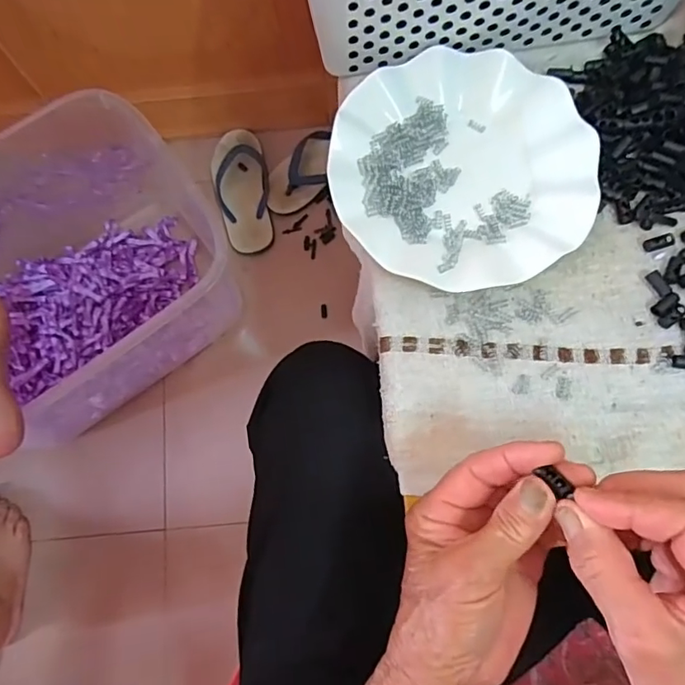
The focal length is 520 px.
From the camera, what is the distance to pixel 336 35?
1.205 feet

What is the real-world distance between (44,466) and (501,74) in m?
0.813

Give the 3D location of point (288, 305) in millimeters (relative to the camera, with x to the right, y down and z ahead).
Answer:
(-92, -62, 887)

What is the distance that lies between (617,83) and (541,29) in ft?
0.226

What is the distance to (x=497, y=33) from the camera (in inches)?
15.11

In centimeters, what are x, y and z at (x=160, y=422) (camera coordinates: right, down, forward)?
(-29.1, 12.7, 83.7)

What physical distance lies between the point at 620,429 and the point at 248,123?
84.1 cm

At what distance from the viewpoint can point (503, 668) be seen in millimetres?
269

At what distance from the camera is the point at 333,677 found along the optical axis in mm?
351

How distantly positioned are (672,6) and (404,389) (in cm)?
34.0

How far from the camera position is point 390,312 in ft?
1.196

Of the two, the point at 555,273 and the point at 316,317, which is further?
the point at 316,317

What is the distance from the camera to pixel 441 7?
0.354 meters

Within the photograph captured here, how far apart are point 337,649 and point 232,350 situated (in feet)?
1.997

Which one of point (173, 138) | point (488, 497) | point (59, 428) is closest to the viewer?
point (488, 497)

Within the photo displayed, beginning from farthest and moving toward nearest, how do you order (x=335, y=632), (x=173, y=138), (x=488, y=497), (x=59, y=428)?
(x=173, y=138)
(x=59, y=428)
(x=335, y=632)
(x=488, y=497)

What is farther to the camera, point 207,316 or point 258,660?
point 207,316

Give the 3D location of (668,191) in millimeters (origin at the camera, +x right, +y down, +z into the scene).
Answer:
(231, -107, 371)

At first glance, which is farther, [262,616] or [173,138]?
[173,138]

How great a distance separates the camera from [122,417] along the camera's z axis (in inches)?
32.28

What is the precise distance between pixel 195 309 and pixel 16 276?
0.967 feet

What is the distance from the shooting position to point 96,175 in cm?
94.7

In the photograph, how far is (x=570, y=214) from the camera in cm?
36.0
